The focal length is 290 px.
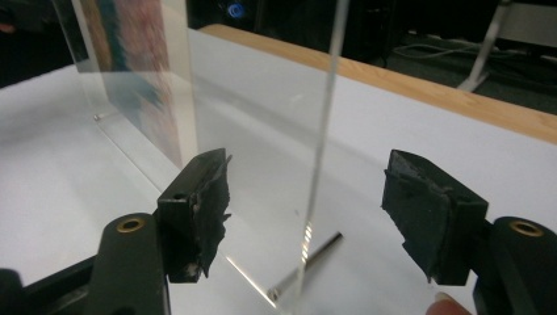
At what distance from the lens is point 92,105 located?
39.4cm

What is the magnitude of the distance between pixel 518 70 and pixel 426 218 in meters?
2.042

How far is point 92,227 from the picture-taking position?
0.240 metres

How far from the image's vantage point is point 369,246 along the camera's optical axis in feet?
0.677

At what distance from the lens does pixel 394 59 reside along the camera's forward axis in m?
1.825

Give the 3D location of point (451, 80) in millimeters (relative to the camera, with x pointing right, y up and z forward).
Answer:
(962, 425, 1575)

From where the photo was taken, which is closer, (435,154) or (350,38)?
(435,154)

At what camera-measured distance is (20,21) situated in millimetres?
259

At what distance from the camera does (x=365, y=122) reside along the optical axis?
314mm

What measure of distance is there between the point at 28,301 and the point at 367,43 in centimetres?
192.5

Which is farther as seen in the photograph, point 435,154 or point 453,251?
point 435,154

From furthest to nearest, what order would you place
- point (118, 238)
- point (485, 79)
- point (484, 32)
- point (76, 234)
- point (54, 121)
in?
1. point (484, 32)
2. point (485, 79)
3. point (54, 121)
4. point (76, 234)
5. point (118, 238)

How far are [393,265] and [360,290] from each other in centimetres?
3.0

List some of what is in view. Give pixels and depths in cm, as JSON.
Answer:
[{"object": "small metal pin", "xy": [326, 248], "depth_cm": 20.8}]

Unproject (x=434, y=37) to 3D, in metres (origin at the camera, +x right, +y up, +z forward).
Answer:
(1.085, 0.834, 1.971)

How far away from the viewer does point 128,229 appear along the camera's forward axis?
2.55 inches

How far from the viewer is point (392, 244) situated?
8.09 inches

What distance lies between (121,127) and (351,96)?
285 millimetres
